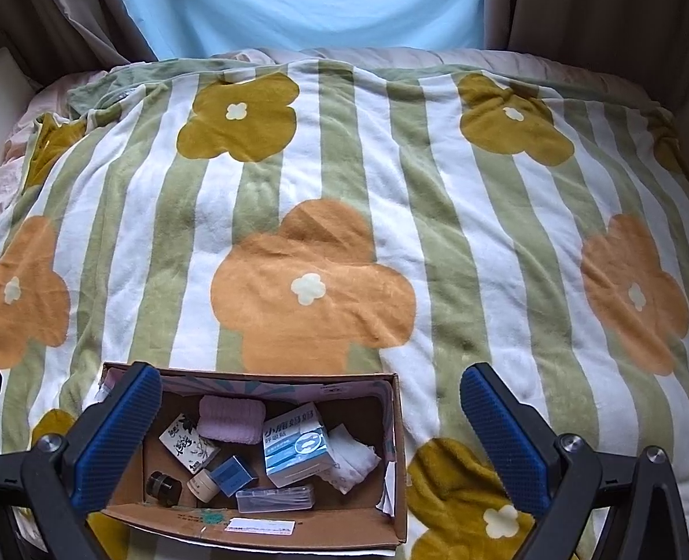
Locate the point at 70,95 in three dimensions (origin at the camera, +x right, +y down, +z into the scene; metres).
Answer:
(-0.724, -0.494, 0.654)

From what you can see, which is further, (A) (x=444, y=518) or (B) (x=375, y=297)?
(B) (x=375, y=297)

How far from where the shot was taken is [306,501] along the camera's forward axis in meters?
0.32

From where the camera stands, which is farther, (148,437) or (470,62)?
(470,62)

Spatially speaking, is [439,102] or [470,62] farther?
[470,62]

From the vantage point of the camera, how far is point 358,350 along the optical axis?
16.61 inches

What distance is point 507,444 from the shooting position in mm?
84

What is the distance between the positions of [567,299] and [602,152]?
0.39 metres

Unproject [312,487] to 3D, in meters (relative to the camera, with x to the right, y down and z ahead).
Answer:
(-0.030, 0.225, 0.339)

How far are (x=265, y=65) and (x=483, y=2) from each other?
637 millimetres

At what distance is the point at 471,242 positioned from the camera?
47.4 cm

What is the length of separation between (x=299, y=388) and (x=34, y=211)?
0.60 m

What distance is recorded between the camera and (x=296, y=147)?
0.58 meters

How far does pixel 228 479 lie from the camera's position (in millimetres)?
326

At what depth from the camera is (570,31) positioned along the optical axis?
0.64 metres

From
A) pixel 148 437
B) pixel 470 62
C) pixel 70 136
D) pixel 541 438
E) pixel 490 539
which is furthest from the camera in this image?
pixel 470 62

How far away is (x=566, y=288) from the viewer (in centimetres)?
43.6

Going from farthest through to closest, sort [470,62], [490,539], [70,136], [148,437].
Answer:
1. [470,62]
2. [70,136]
3. [148,437]
4. [490,539]

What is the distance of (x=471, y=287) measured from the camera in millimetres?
443

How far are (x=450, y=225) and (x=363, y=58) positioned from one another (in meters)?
0.53

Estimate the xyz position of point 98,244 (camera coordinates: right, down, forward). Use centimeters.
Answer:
(-40.3, -5.6, 48.7)

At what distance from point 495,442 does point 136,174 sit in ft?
2.15

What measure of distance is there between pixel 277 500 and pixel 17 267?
1.922 ft
